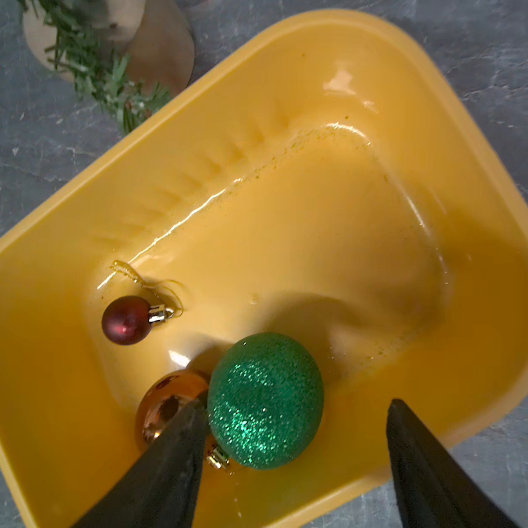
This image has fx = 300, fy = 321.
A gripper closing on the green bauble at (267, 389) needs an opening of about 5 cm.
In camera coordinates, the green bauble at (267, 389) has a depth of 13 cm.
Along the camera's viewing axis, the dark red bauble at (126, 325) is 17 cm out.
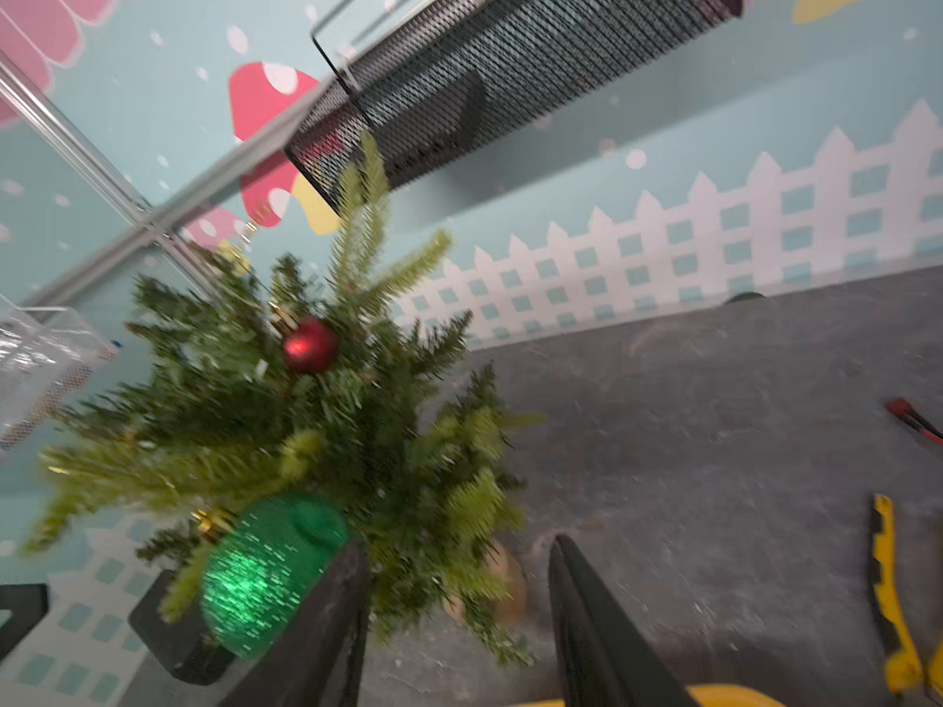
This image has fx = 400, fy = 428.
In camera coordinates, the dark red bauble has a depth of 19 cm.
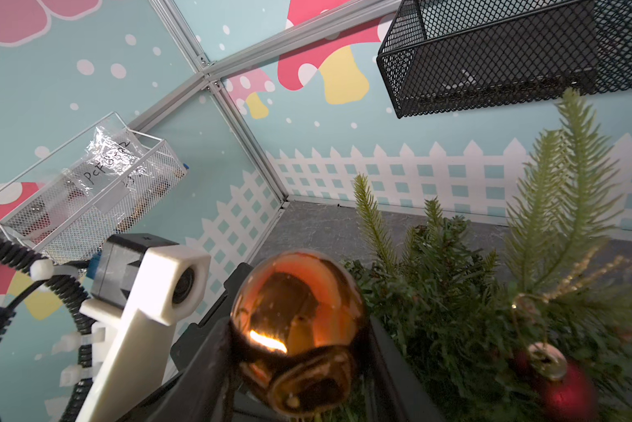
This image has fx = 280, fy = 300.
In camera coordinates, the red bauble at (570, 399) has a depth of 11 cm.
